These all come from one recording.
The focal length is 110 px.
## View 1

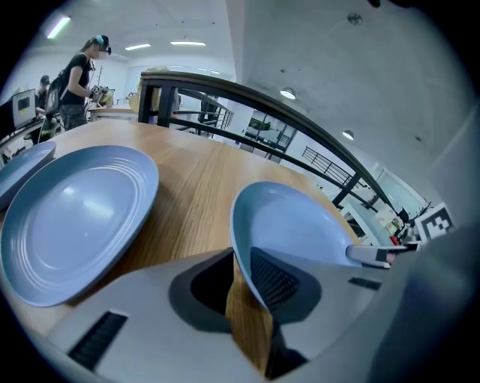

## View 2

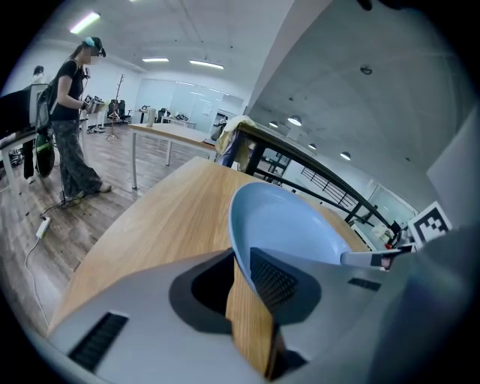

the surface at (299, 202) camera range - 0.225 meters
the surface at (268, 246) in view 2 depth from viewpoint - 0.148 meters
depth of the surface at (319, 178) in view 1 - 4.649 meters
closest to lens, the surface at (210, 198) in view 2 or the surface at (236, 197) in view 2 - the surface at (236, 197) in view 2
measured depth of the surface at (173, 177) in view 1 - 0.179 meters
